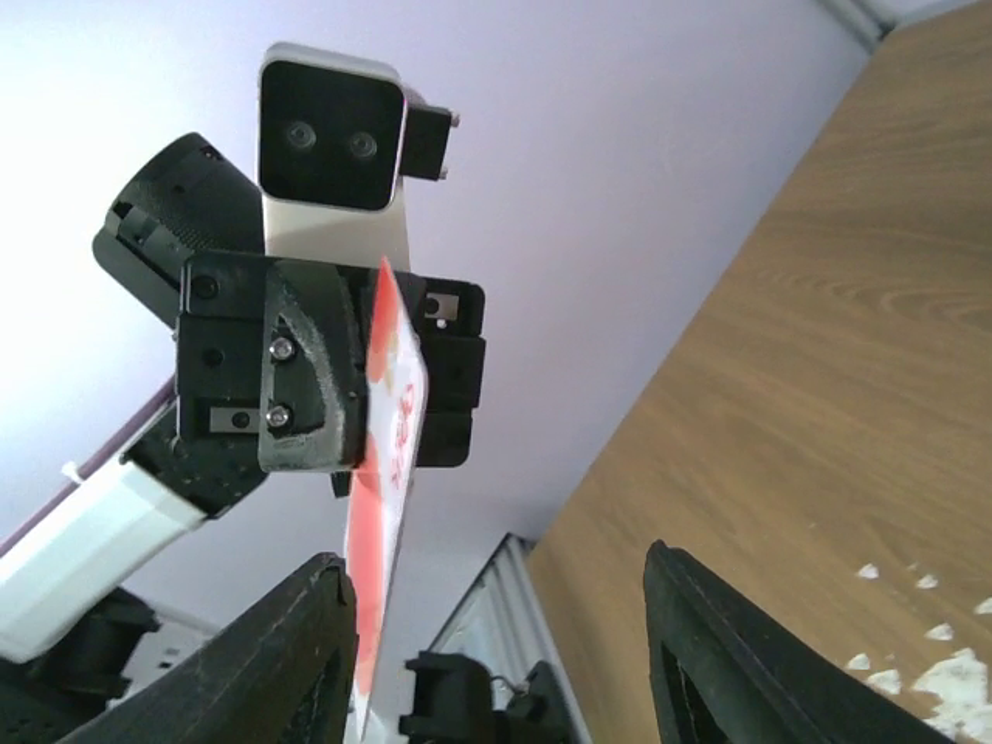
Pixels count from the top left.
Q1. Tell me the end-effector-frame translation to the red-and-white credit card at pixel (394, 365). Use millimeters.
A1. left: 20, then up: 23, then forward: 31

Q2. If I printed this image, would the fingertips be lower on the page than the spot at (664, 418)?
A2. yes

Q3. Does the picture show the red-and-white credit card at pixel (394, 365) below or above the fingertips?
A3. above

